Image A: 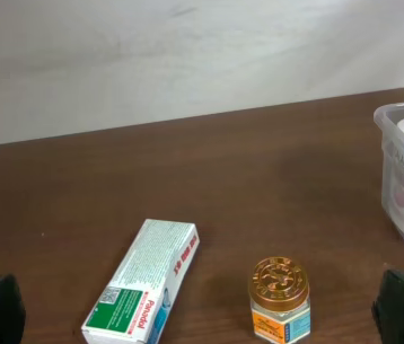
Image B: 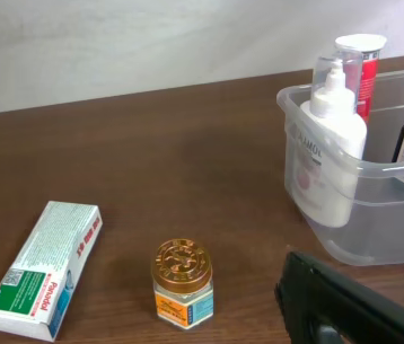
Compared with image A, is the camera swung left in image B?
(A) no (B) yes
A
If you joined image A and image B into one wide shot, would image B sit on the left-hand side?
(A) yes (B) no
B
